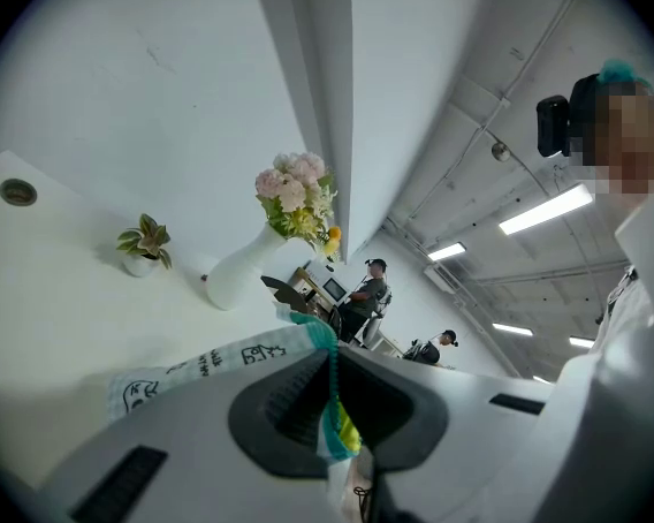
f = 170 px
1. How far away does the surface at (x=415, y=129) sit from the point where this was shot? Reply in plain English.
Seen from the camera, the surface at (x=415, y=129) lies at a depth of 113.4 centimetres.
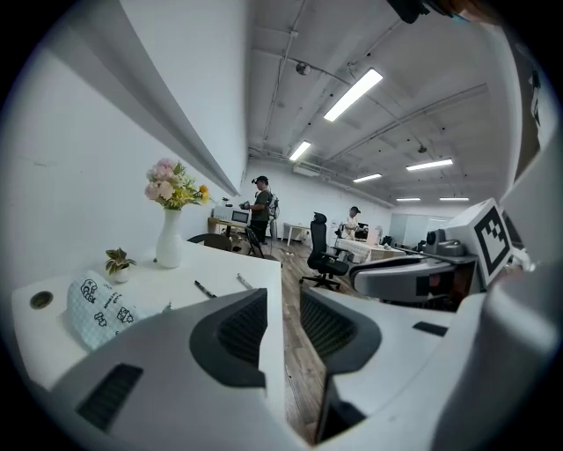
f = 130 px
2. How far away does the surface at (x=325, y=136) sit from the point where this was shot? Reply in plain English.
Seen from the camera, the surface at (x=325, y=136) lies at a depth of 309.2 centimetres.
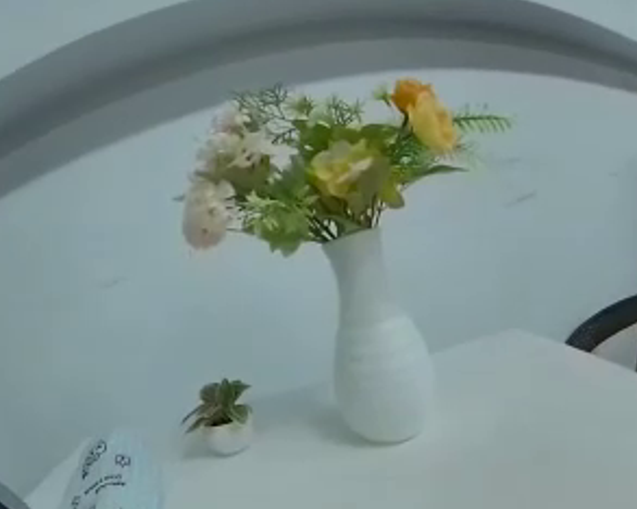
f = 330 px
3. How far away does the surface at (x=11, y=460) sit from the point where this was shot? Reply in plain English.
Seen from the camera, the surface at (x=11, y=460) lies at a depth of 42.5 centimetres.
